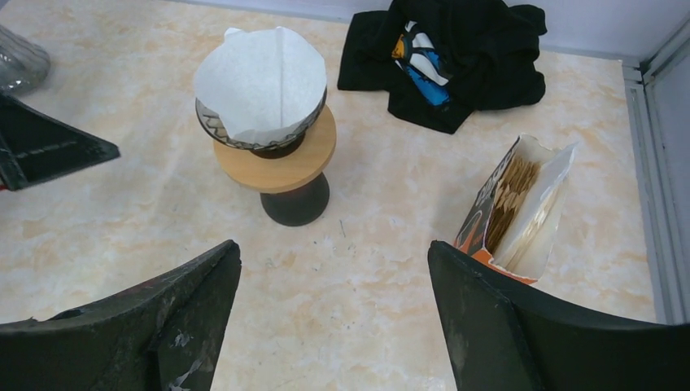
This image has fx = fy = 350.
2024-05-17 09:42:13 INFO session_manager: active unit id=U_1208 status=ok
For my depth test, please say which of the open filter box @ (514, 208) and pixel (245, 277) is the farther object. pixel (245, 277)
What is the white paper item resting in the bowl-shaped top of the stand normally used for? It looks like a paper coffee filter, which is normally used to hold ground coffee while water drips through it.
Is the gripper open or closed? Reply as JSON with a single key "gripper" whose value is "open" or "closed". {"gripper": "open"}
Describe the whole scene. A gripper with two dark fingers is held over a pale, marbled surface. Ahead of it are a stand with a wooden collar and white paper in its top, a crumpled black cloth with a colourful print, and an open carton holding brown paper items. Part of another dark object pokes in from the left edge.
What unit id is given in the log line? The unit id in the log line is U_1208.
